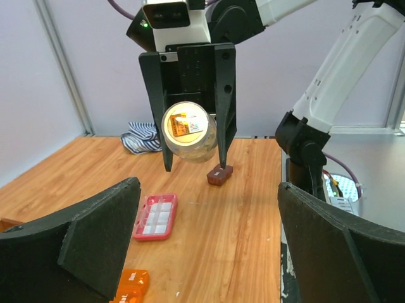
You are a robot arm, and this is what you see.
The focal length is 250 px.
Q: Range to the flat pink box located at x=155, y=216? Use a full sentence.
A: Relative to the camera, the flat pink box located at x=155, y=216 sits at a depth of 47.6 centimetres.
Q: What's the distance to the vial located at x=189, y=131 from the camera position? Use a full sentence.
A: The z-distance from the camera to the vial located at x=189, y=131 is 20.0 centimetres.
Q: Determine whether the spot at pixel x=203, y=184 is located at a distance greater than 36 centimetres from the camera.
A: yes
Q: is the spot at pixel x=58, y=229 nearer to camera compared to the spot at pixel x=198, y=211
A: yes
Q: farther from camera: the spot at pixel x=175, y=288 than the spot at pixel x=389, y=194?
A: no
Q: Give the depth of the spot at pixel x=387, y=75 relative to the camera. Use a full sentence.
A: In camera coordinates, the spot at pixel x=387, y=75 has a depth of 63.1 centimetres.
